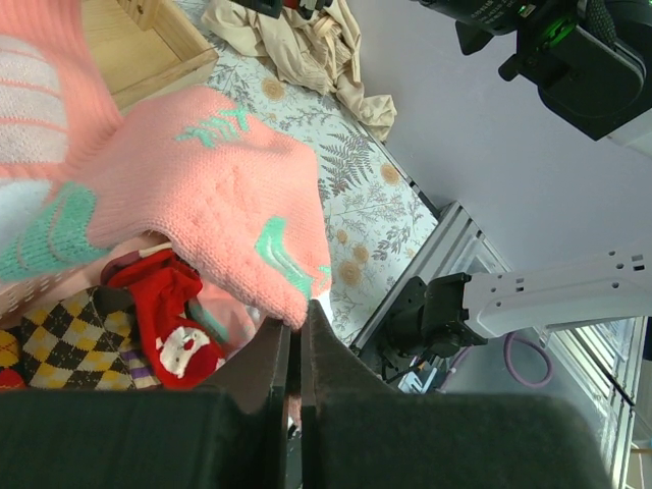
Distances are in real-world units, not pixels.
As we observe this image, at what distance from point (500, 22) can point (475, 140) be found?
1.819 feet

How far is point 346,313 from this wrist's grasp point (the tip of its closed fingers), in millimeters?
463

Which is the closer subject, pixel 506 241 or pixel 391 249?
pixel 391 249

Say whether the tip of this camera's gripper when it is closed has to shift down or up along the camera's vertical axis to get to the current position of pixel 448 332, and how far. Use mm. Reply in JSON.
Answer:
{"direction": "down", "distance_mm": 84}

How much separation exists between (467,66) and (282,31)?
0.291 metres

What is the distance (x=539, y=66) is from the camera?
0.740ft

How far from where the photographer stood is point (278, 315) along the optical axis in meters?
0.115

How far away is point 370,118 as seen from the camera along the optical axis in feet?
2.445

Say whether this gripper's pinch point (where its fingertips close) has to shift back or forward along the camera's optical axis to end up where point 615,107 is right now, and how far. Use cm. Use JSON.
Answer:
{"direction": "forward", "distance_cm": 8.3}

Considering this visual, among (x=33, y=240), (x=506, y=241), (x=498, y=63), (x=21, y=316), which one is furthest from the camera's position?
(x=506, y=241)

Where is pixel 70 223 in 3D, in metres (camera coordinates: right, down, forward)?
(-0.074, -0.006, 0.123)

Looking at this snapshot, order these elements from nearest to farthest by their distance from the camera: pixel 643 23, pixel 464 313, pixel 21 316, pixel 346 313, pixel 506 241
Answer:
1. pixel 643 23
2. pixel 21 316
3. pixel 464 313
4. pixel 346 313
5. pixel 506 241

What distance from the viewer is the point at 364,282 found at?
0.641 metres

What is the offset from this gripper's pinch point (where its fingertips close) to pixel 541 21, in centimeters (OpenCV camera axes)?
(11.6, -13.1, 7.3)

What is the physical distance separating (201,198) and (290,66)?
1.987 ft

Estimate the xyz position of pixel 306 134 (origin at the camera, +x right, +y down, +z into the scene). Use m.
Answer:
(-0.032, -0.169, 0.677)

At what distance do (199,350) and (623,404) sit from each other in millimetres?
929

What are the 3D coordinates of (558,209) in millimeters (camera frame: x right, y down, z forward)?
(391, -59, 752)

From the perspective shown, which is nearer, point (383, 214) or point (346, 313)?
point (346, 313)

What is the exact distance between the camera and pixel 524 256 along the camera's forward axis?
2.749ft

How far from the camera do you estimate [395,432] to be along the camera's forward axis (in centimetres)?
3.2

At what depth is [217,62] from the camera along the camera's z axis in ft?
2.056

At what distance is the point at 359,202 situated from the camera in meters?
0.692

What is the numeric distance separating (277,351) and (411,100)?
74.9 cm

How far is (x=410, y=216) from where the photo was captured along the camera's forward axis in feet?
2.461

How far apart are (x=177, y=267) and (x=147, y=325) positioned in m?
0.066

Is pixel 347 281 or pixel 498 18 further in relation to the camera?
pixel 347 281
